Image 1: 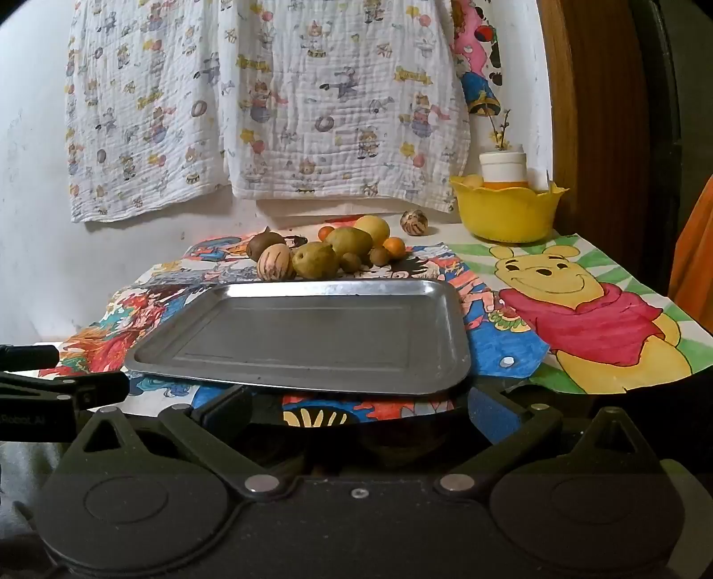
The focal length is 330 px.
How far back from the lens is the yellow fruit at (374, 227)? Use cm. I'd estimate 52.6 centimeters.
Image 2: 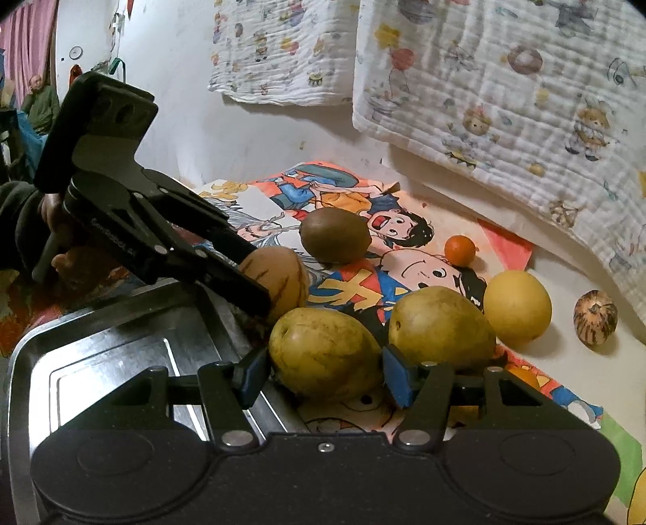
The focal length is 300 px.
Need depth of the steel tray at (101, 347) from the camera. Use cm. 18.3 centimeters, roughly.
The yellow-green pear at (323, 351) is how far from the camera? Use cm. Its depth is about 12.8 centimeters.
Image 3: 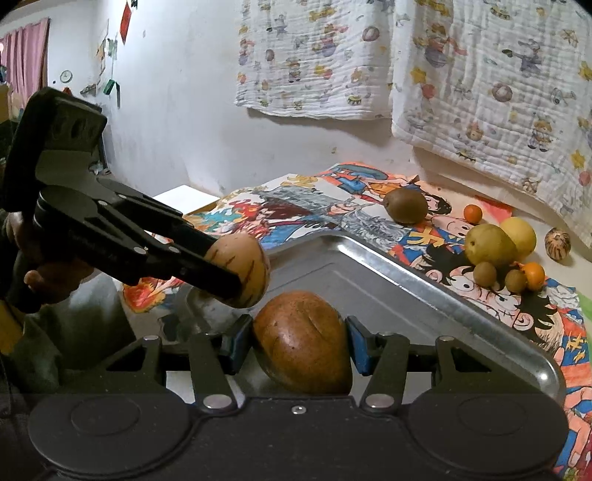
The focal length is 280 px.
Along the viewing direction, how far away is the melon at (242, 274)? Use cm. I'd estimate 17.9 centimeters.
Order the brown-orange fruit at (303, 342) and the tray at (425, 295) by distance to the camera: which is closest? The brown-orange fruit is in front.
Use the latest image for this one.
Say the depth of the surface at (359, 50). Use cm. The surface at (359, 50) sits about 42.2 centimeters away.
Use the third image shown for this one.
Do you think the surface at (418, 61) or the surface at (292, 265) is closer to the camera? Closer: the surface at (292, 265)
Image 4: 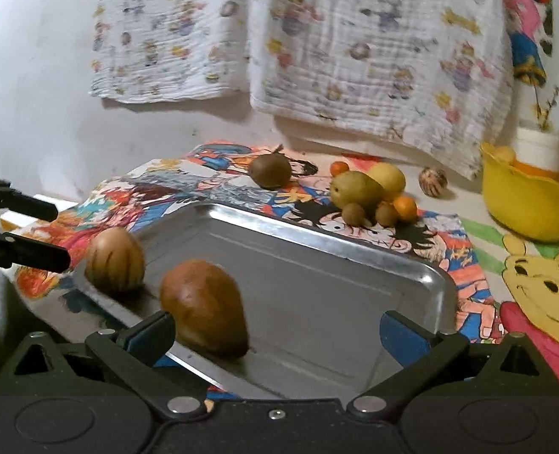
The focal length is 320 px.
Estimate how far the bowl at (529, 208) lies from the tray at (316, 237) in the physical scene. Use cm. Straight line: 30.1 centimeters.
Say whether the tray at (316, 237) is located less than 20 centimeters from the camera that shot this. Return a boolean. False
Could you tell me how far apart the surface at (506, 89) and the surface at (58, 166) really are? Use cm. 132.6 centimeters or so.
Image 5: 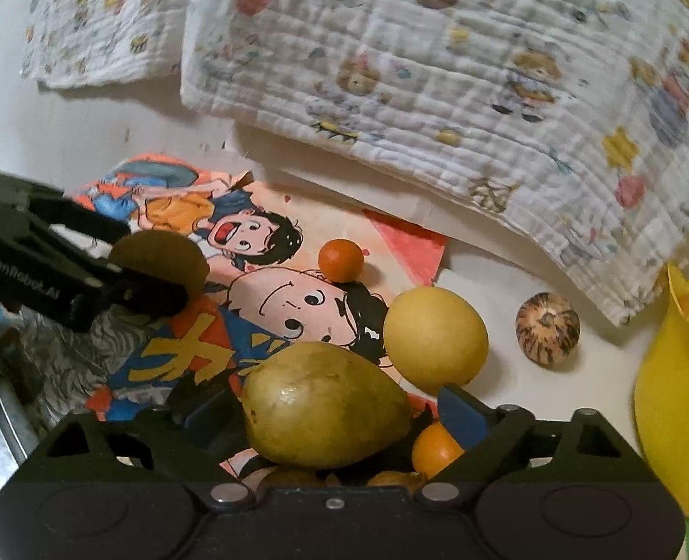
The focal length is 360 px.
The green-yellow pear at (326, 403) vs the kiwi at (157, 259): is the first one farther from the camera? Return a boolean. False
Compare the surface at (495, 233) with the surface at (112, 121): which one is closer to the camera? The surface at (495, 233) is closer to the camera.
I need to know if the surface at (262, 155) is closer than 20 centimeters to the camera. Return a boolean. False
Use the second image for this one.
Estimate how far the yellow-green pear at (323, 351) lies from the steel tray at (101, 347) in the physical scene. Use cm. Approximately 18.4 centimeters.
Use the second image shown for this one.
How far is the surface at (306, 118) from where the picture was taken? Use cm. Maybe 47.3 centimeters.
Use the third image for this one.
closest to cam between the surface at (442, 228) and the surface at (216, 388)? That would be the surface at (216, 388).
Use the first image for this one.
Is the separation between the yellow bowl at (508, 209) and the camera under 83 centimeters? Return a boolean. True
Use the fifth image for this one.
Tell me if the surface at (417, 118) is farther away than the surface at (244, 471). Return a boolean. True
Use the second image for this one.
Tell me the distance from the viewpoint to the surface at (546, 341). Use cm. Maybe 21.1 centimeters.
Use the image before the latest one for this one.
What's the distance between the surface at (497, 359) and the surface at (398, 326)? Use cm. About 4.8 centimeters apart.
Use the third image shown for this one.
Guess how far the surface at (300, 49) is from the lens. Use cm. 52.5 centimeters from the camera.
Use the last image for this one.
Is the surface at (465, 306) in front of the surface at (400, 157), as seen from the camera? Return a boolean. True
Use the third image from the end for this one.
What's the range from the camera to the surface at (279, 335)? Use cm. About 11.6 centimeters.
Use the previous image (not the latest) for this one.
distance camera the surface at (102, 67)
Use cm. 68.2 centimeters or so.
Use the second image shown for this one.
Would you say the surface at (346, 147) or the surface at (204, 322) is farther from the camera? The surface at (346, 147) is further away.
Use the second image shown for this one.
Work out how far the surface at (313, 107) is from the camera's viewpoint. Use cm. Approximately 44.7 centimeters.
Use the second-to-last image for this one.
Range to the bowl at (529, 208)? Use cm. About 33.1 centimeters from the camera.
